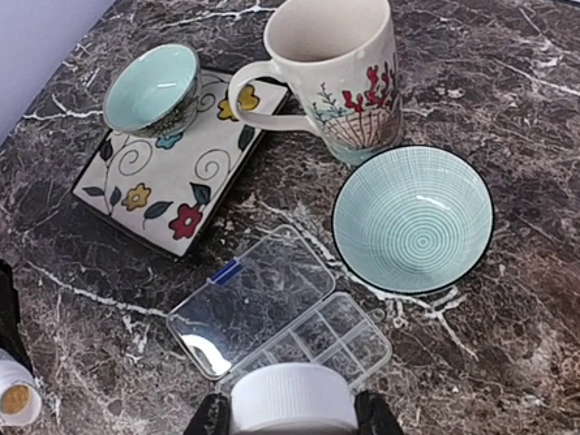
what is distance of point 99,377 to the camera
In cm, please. Approximately 38.4 centimeters.
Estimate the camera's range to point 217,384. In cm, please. Approximately 34.6 centimeters.
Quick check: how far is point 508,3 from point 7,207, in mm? Approximately 706 millimeters.
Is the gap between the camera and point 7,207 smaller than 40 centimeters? No.
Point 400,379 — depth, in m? Approximately 0.302 meters.
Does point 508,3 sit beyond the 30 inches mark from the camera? No.
